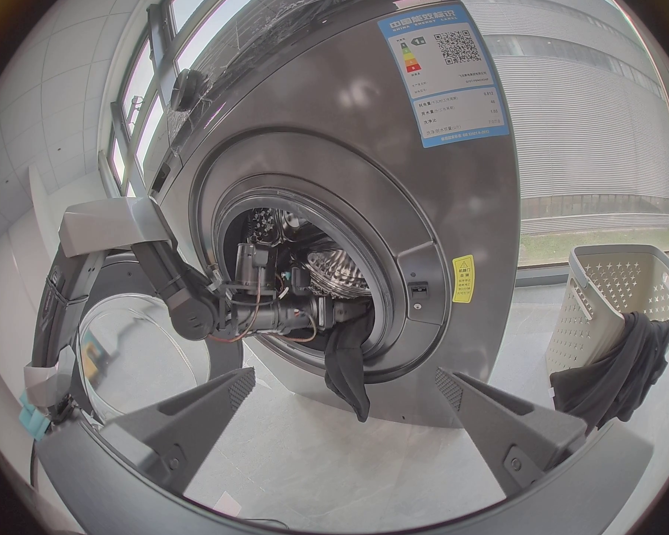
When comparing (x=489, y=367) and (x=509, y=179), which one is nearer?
(x=509, y=179)

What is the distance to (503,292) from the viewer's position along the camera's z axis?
0.150 metres

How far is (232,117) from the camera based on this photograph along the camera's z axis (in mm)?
164

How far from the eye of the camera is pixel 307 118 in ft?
0.471

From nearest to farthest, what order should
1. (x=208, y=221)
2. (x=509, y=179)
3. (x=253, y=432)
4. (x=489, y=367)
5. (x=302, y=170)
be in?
1. (x=509, y=179)
2. (x=302, y=170)
3. (x=489, y=367)
4. (x=208, y=221)
5. (x=253, y=432)

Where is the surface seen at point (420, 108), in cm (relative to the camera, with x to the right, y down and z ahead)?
(6.1, -11.6, 10.8)

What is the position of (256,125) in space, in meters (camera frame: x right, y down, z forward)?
(-0.081, -0.145, 0.163)

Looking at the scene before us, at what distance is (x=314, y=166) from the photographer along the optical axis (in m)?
0.173

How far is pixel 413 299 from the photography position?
210mm

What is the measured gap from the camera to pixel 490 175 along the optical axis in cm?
11.1

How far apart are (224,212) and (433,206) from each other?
0.273m

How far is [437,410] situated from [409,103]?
0.498 meters

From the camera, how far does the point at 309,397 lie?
582mm

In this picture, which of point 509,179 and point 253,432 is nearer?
point 509,179

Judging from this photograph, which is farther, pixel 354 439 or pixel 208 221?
pixel 354 439

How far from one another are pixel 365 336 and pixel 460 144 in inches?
11.04

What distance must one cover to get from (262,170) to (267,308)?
17.6cm

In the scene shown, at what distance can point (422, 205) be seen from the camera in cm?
14.7

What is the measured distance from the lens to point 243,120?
0.163 m

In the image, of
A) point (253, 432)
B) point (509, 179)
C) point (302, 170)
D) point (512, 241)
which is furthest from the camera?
point (253, 432)

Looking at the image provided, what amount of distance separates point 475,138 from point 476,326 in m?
0.190

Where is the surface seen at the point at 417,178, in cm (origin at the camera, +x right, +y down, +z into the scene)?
(6.5, -7.1, 13.8)

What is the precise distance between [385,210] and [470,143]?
3.52 inches
